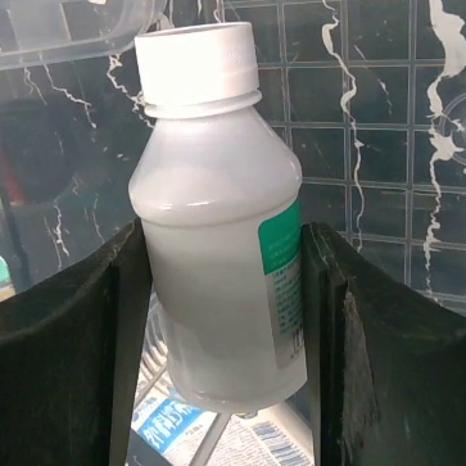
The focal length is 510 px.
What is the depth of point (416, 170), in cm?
17.6
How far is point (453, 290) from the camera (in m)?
0.187
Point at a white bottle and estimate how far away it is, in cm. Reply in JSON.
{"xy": [215, 181], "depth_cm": 11.8}
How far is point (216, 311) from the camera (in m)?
0.128
